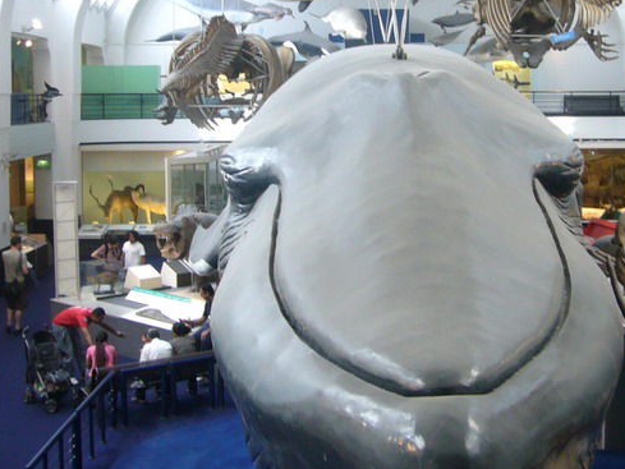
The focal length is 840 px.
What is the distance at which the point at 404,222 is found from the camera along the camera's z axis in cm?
136

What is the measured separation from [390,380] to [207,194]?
1841cm

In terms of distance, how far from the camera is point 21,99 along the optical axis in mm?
20382

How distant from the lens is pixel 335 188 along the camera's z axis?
5.19 ft

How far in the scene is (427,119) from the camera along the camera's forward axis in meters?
1.70

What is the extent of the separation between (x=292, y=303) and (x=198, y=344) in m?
9.12

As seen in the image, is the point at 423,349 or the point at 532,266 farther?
the point at 532,266

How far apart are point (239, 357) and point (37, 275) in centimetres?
1915

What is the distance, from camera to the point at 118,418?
910 cm

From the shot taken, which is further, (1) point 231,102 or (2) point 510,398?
(1) point 231,102

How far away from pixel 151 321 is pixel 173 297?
99 centimetres

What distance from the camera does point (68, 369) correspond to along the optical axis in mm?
10916

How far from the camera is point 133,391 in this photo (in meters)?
10.0

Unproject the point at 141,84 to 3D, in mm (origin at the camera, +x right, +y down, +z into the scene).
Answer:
(-4631, -4123, 23352)

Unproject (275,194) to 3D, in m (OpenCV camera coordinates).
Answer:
(-0.08, -0.09, 1.82)

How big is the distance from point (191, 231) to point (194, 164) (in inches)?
656

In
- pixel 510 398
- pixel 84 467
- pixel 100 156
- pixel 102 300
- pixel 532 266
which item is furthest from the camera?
pixel 100 156

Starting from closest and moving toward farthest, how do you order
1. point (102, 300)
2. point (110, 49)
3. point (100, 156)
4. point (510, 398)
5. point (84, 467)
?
point (510, 398)
point (84, 467)
point (102, 300)
point (100, 156)
point (110, 49)

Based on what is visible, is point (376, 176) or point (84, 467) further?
point (84, 467)

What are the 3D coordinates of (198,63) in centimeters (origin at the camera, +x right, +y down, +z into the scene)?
(-146, -224, 1098)

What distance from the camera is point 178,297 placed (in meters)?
13.2

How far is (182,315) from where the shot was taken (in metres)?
12.4

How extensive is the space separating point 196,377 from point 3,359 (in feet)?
14.3
